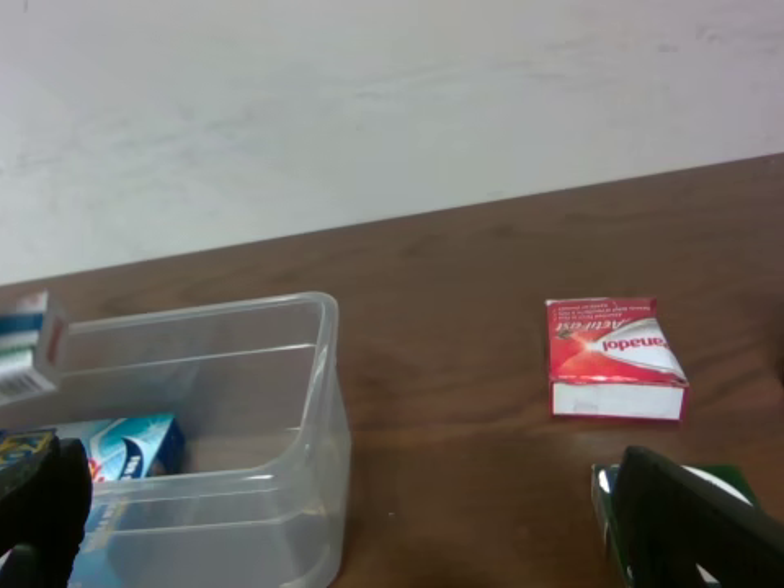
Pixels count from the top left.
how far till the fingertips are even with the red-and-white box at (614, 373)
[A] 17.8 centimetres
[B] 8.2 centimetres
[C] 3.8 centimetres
[A]
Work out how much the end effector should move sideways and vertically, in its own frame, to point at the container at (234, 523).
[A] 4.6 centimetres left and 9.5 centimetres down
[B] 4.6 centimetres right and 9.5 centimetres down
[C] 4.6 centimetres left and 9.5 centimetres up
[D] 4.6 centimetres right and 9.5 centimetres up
[A]
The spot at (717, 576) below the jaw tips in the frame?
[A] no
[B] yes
[B]
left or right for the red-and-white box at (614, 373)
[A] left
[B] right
[B]
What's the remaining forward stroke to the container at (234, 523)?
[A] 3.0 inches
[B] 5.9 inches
[A]
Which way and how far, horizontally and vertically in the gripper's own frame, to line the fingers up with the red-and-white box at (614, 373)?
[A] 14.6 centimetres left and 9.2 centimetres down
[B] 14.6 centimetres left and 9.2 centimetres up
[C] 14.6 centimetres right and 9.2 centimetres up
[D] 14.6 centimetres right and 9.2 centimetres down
[D]
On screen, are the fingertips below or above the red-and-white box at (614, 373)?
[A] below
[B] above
[A]
